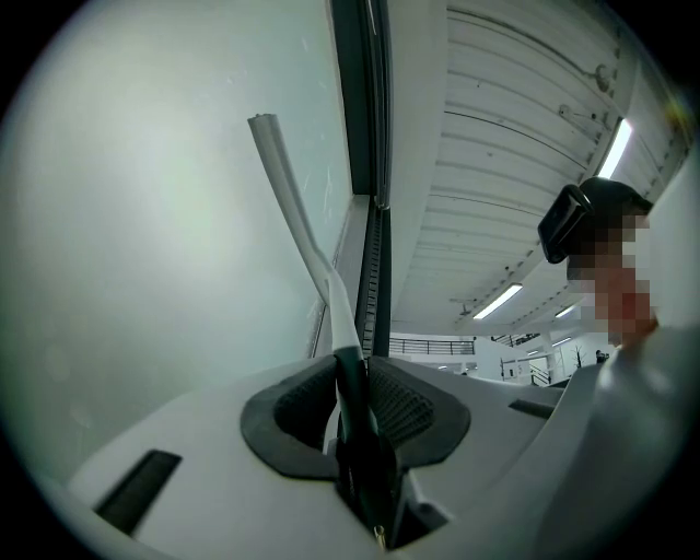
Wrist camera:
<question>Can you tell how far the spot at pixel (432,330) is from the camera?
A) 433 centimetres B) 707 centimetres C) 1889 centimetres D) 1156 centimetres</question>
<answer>A</answer>
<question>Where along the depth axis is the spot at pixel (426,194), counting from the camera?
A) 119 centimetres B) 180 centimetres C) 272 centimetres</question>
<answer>A</answer>
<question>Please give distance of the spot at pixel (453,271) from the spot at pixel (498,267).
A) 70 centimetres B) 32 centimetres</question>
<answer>A</answer>
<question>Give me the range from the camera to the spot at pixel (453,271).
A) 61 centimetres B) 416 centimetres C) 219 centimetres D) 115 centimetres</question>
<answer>C</answer>
